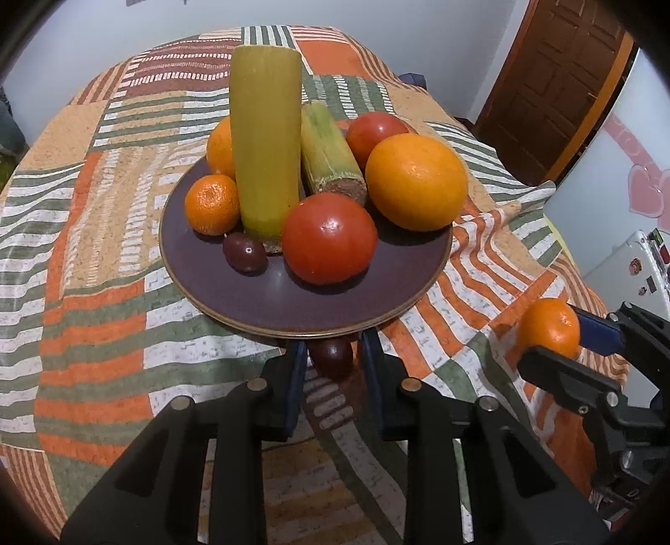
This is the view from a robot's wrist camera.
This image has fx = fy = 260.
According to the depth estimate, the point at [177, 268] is 117 mm from the camera.
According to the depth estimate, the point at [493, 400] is 65 mm from the camera.
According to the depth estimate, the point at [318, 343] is 111 mm from the camera.
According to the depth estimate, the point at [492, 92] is 1354 mm from the camera.
